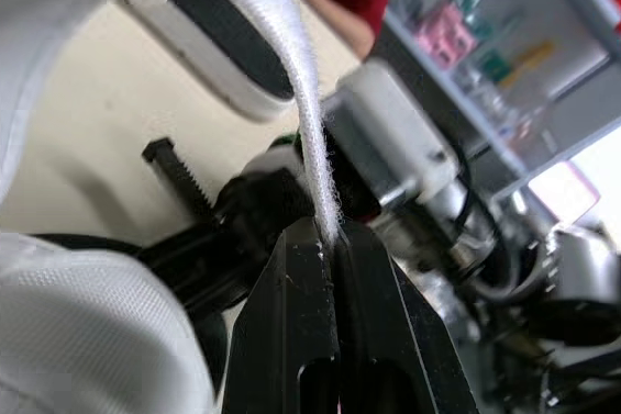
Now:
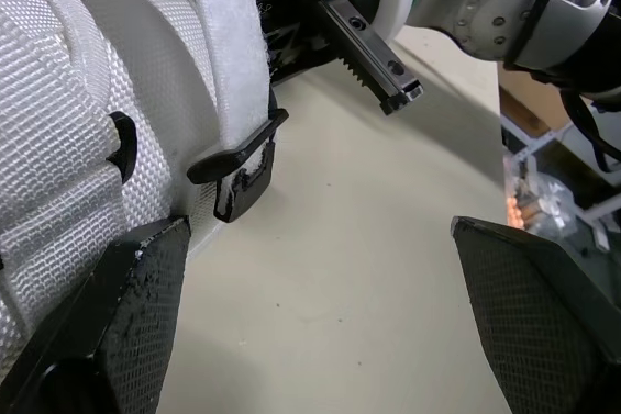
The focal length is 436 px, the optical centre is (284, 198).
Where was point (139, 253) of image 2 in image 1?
on the gripper
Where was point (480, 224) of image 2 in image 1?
on the gripper
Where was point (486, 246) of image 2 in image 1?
on the gripper
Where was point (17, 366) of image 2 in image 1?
on the gripper
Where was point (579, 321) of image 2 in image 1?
on the gripper
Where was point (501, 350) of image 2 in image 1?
on the gripper
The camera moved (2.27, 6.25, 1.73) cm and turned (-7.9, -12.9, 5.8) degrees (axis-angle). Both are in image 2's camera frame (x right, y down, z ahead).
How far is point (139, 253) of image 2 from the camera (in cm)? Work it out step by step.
Same point in image 1: it moves with the camera, so can't triangulate
Depth ≈ 7.5 cm
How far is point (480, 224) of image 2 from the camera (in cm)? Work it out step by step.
Same point in image 1: it moves with the camera, so can't triangulate
Depth ≈ 9.3 cm
